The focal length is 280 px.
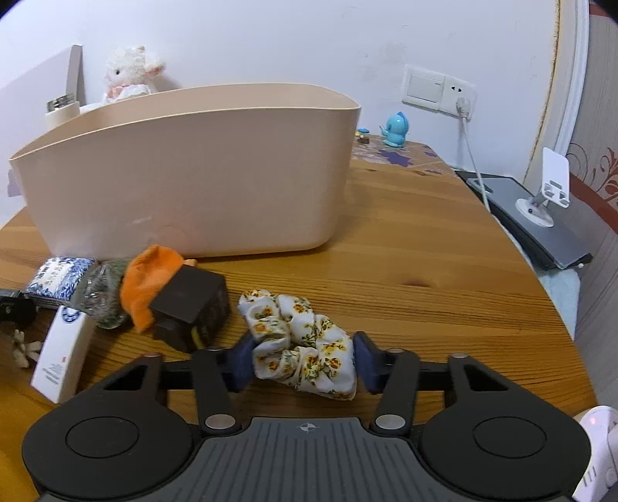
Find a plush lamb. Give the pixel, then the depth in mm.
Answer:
(129,73), 389 mm

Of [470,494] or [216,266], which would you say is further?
[216,266]

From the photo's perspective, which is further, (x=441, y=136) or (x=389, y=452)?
(x=441, y=136)

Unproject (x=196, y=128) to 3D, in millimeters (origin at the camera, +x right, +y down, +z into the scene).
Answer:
(-64, -83, 143)

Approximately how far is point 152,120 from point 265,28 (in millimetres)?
500

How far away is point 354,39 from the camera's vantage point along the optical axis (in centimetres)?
43.8

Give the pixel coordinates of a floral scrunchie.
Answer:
(301, 344)

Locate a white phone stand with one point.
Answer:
(550, 185)

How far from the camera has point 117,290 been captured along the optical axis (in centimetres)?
15.8

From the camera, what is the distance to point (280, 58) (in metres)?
0.47

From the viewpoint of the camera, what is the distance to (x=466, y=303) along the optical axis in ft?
0.68

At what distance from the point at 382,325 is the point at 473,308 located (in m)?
0.09

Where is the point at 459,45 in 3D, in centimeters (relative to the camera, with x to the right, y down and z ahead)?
(32.8, -48.5, 40.9)

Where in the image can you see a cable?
(462,104)

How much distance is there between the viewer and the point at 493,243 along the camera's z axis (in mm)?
281

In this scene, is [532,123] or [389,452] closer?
[389,452]

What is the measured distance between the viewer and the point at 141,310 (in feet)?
0.50

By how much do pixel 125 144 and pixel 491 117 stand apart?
2.359 feet

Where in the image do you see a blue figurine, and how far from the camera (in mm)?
(396, 129), 491 mm

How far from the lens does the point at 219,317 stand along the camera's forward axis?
6.74 inches

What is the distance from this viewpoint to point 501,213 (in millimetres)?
445

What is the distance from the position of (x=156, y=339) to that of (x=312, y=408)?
0.11m

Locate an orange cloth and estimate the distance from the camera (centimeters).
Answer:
[149, 278], 16.4 centimeters
